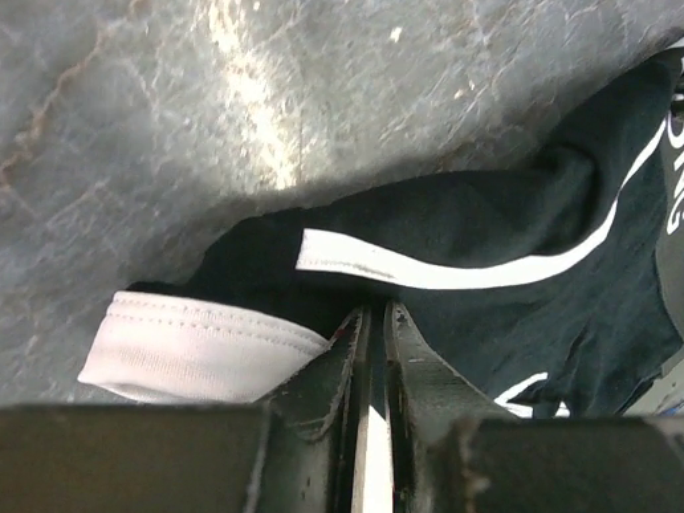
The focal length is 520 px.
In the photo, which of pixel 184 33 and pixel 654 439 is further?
pixel 184 33

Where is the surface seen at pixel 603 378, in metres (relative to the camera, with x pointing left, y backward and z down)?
(-0.120, -0.230, 0.056)

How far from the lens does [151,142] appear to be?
105mm

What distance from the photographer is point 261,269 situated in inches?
4.71

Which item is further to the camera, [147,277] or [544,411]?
[544,411]

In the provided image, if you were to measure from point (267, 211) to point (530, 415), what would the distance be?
152 millimetres

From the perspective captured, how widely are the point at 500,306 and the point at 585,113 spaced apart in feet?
0.218

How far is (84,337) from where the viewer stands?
0.116 m

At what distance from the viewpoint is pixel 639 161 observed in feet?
0.555

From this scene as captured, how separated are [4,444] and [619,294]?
0.225m

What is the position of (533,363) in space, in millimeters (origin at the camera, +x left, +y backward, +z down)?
(-74, -195, 41)

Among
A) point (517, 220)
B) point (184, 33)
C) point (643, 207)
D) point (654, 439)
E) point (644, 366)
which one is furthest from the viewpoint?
point (644, 366)

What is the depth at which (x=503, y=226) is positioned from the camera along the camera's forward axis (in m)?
0.143

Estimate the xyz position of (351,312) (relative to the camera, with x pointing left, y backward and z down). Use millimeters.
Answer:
(-3, -133, 14)

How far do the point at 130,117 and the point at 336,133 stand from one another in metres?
0.045

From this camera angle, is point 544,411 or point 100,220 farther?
point 544,411

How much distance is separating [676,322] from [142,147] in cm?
25.3

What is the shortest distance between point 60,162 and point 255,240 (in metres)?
0.040

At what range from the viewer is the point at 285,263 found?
0.121 m

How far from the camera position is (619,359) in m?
0.232

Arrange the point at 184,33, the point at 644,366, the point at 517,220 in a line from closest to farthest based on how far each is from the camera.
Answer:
the point at 184,33 → the point at 517,220 → the point at 644,366

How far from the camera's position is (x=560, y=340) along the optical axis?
200mm

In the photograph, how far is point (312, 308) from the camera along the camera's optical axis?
128 mm
